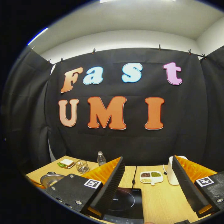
If I drew a straight line from the surface at [108, 146] to the surface at [223, 155], how long would it be?
(1) 61.5 cm
(2) 107.2 cm
2
Checking: how far is the surface at [81, 92] from the surface at [76, 156]?
(1) 162.7 cm
(2) 37.2 cm
(3) 77.8 cm
(4) 17.8 cm
3
Is the surface at [214, 105] farther from the camera than the surface at [223, 155], or is it the other way around?
(1) the surface at [214, 105]
(2) the surface at [223, 155]
1
Need depth of the surface at [76, 156] from the camera.
(1) 97.5 cm
(2) 163.1 cm
1
Report the depth value at the surface at [191, 116].
(1) 108.4 cm
(2) 44.8 cm
(3) 69.7 cm
(4) 28.8 cm
3
How far from the surface at [116, 180] is the surface at [191, 116]?
(1) 66.1 cm
(2) 94.2 cm
(3) 46.3 cm
2
Which sits closer to the camera, the surface at [108, 146] or the surface at [116, 180], in this frame?
(1) the surface at [108, 146]
(2) the surface at [116, 180]
2
